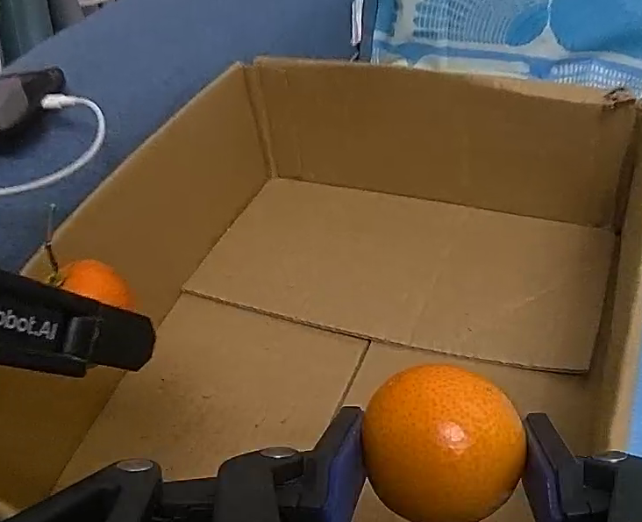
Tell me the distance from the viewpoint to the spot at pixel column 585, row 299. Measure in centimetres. 36.6cm
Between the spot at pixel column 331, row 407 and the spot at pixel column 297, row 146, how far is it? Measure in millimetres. 212mm
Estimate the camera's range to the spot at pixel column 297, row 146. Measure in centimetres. 48.3cm
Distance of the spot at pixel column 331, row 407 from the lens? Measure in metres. 0.349m
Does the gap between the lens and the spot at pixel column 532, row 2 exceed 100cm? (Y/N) N
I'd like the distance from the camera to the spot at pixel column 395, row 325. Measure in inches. 15.1in
